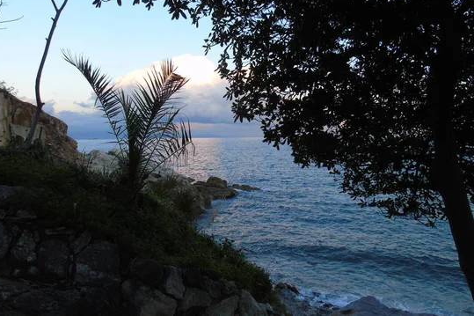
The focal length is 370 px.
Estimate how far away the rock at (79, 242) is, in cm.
536.3
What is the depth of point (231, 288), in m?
6.020
